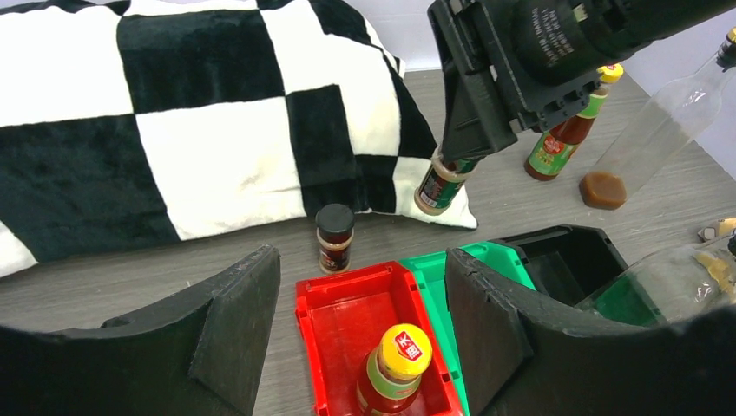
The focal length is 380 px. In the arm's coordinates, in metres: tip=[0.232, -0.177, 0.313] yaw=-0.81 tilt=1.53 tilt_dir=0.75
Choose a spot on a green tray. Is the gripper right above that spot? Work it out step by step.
Green tray: at (499, 256)
Where the gripper would land: (335, 403)
Error right in the picture ≈ 0.178 m
Error up in the picture ≈ 0.144 m
Picture right, in the arm's axes = (cos(yaw), sin(yaw)) = (cos(-0.81), sin(-0.81)) = (0.689, -0.724)
Picture up, in the arm's axes = (-sin(yaw), cos(yaw)) = (0.724, 0.689)
Move = error right · picture right + error up · picture up = 0.178 · (0.689, -0.724) + 0.144 · (0.724, 0.689) = (0.227, -0.030) m
New position = tip + move = (0.232, -0.177) + (0.227, -0.030) = (0.459, -0.207) m
Distance to move = √(0.227² + (-0.030)²) = 0.229 m
Lined up (within 0.02 m)? 0.229 ≥ 0.02, so no
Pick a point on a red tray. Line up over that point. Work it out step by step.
Red tray: at (353, 302)
Where the gripper would land: (335, 403)
Error right in the picture ≈ 0.016 m
Error up in the picture ≈ 0.108 m
Picture right, in the arm's axes = (cos(yaw), sin(yaw)) = (cos(-0.81), sin(-0.81)) = (0.689, -0.724)
Picture up, in the arm's axes = (-sin(yaw), cos(yaw)) = (0.724, 0.689)
Move = error right · picture right + error up · picture up = 0.016 · (0.689, -0.724) + 0.108 · (0.724, 0.689) = (0.089, 0.063) m
New position = tip + move = (0.232, -0.177) + (0.089, 0.063) = (0.321, -0.114) m
Distance to move = √(0.089² + 0.063²) = 0.109 m
Lined up before the move (within 0.02 m)? 0.109 ≥ 0.02, so no
